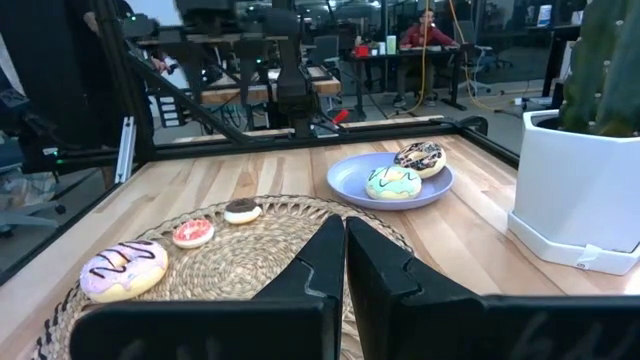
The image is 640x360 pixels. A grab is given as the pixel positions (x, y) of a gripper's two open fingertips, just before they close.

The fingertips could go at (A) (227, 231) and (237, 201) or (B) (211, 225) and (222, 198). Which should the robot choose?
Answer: A

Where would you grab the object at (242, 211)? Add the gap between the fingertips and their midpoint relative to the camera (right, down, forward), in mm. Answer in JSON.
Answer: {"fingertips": [[217, 220], [267, 209]], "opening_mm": 71, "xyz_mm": [-108, 48, 459]}

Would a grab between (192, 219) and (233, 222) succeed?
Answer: No

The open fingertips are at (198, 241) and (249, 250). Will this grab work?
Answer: No

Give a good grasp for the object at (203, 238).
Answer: [[166, 247], [222, 229]]

